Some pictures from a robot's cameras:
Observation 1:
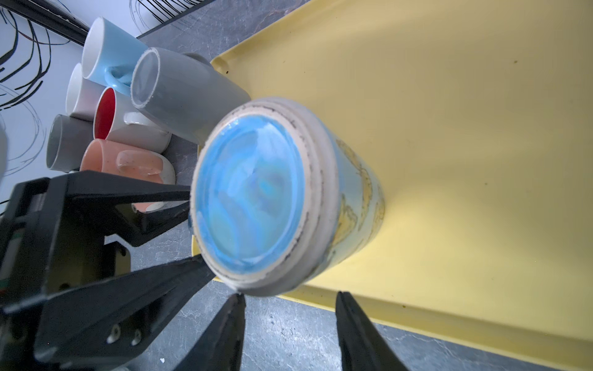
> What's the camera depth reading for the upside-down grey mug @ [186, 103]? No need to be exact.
19 centimetres
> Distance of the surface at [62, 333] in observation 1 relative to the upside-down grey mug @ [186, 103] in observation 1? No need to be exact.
17 centimetres
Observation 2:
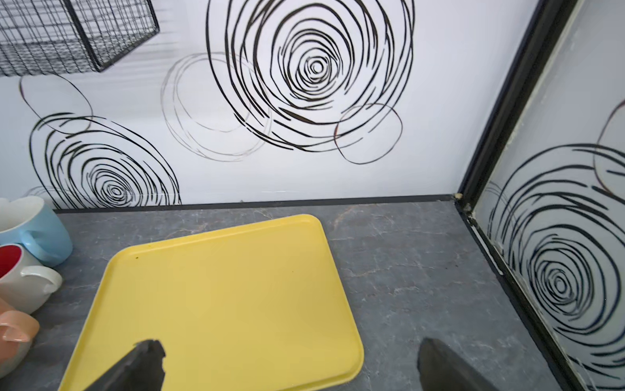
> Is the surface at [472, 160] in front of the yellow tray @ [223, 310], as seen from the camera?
Nope
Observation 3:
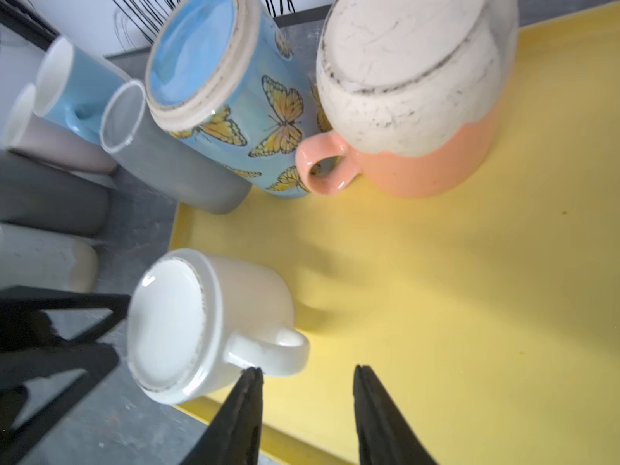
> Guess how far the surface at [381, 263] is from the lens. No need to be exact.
18 centimetres
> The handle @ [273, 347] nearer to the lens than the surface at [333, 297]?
Yep
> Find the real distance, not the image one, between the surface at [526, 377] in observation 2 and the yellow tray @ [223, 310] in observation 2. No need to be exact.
39 centimetres
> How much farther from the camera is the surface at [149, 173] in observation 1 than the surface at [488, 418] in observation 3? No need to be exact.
13 centimetres
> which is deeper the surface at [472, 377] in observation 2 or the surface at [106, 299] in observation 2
The surface at [106, 299] in observation 2
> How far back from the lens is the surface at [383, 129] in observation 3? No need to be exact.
11 centimetres
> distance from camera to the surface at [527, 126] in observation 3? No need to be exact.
16 centimetres
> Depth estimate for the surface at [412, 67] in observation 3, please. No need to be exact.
10 centimetres
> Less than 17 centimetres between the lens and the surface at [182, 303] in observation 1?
Yep
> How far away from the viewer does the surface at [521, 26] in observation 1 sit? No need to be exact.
13 centimetres
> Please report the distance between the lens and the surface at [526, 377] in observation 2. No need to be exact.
33 centimetres
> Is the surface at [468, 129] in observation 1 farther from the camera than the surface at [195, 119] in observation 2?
Nope
